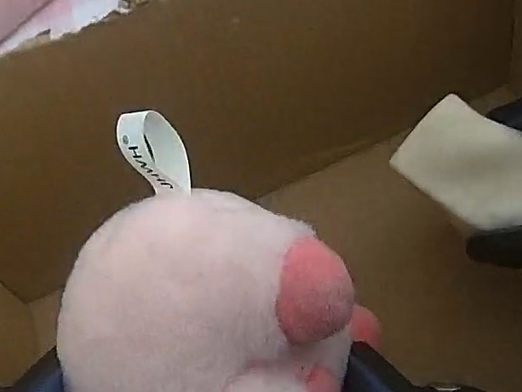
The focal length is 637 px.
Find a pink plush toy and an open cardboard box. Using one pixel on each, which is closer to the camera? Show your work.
Pink plush toy: pixel (192, 347), depth: about 11.4 cm
Open cardboard box: pixel (209, 59), depth: about 19.2 cm
Comparison: 11.4 < 19.2
Answer: pink plush toy
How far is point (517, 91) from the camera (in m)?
0.228
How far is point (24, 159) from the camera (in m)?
0.200
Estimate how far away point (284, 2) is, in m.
0.183
